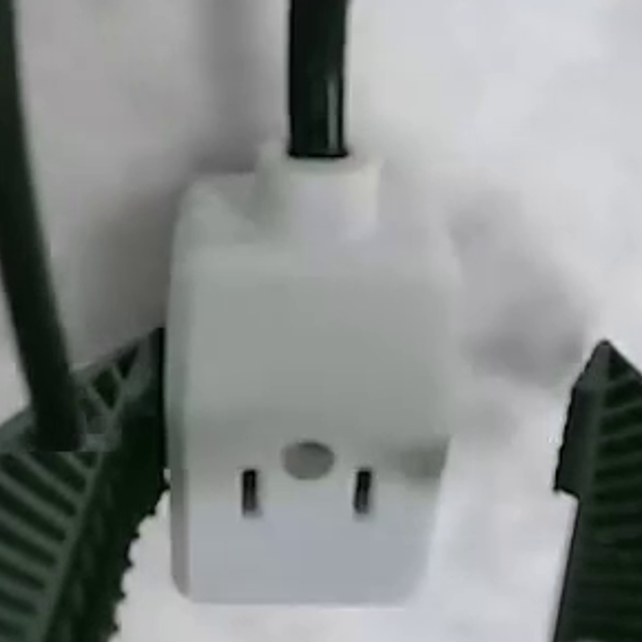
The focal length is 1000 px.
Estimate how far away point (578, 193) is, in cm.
11.5
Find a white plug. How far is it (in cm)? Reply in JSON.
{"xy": [313, 284], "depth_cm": 10.1}
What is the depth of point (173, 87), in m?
0.108
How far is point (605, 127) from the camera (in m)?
0.110
